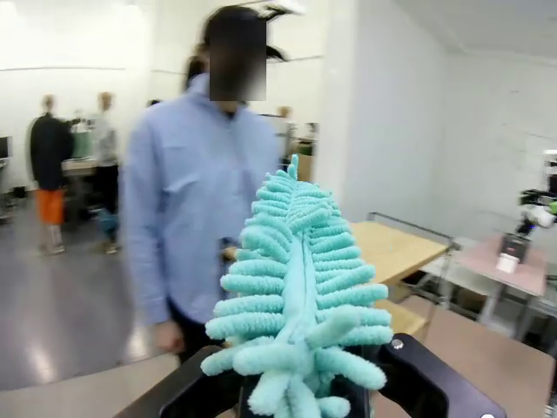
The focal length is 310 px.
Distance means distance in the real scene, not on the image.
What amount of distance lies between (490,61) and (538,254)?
200.5cm

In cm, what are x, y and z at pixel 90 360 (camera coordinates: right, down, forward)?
(-121.4, 84.5, 157.6)

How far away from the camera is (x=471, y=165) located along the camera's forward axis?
2.852 metres

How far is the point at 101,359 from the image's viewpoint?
1.608 meters

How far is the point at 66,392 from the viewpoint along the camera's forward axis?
1.272m

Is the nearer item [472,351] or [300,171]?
[472,351]

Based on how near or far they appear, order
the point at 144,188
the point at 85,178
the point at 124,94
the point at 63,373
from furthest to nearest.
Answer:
the point at 124,94 > the point at 85,178 > the point at 63,373 > the point at 144,188

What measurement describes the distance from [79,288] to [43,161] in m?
1.350

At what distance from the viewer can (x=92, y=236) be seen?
130.21 inches

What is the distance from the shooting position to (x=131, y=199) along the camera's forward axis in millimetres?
684

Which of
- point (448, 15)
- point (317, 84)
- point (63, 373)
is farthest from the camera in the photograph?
point (317, 84)

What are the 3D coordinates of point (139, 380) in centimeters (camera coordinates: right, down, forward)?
(-83.5, 89.2, 152.1)

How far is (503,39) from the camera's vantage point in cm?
201.8

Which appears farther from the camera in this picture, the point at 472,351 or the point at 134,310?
the point at 134,310

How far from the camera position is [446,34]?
2329 millimetres

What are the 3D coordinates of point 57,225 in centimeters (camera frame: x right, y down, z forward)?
(-246.9, 0.3, 277.9)

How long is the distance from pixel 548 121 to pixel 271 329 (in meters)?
3.378

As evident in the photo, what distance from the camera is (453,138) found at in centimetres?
292.2

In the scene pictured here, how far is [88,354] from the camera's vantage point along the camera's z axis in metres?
1.610

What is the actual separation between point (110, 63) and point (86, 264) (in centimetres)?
399.8

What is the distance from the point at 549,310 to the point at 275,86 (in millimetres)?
3662

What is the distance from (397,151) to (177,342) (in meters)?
2.268

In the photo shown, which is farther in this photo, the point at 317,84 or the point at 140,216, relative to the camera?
the point at 317,84
